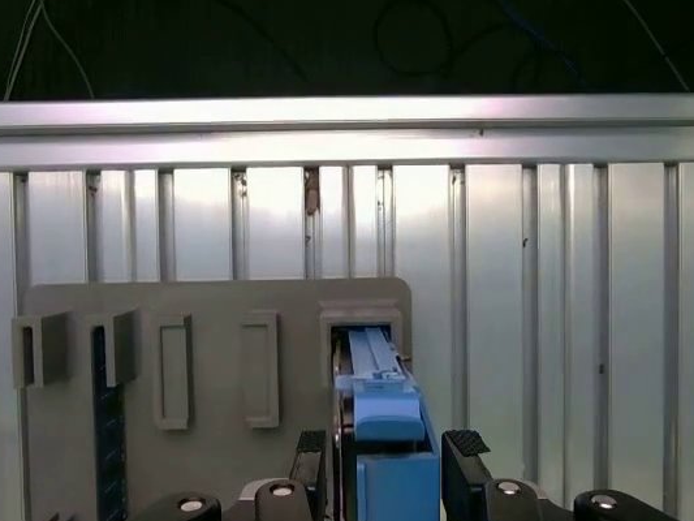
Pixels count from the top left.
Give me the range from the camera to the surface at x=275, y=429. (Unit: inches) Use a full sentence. The depth of the surface at x=275, y=429 is 10.9 in.
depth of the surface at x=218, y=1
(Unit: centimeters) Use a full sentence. Seen from the camera, the surface at x=218, y=1 lies at a depth of 110.4 cm.
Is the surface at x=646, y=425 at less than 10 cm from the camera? No.
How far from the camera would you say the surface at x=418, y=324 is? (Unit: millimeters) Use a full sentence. Looking through the camera, the surface at x=418, y=324 is about 285 mm away.
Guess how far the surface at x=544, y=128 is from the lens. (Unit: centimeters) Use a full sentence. The camera sees the surface at x=544, y=128 at a depth of 28.1 cm.
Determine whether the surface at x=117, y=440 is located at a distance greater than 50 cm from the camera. No.
